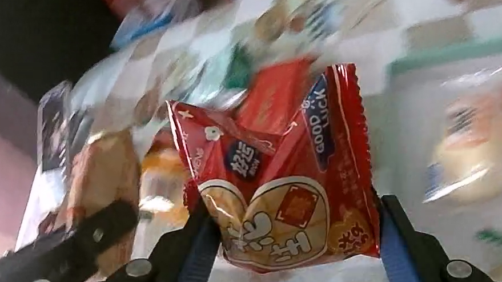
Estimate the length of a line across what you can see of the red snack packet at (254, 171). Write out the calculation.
Physical size ~ 5.5 cm
Edges: (190, 182), (369, 152)
Apparent size = sqrt((369 - 190)**2 + (182 - 152)**2) = 181 px
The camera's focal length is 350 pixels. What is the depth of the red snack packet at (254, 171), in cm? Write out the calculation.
Distance from the camera = focal length * physical size / apparent size = 350 * 5.5 / 181 = 10.6 cm
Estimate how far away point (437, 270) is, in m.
0.075
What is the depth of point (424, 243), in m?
0.086
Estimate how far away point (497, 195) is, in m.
0.186
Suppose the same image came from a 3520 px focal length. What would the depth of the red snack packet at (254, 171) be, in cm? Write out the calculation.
Distance from the camera = focal length * physical size / apparent size = 3520 * 5.5 / 181 = 107.0 cm
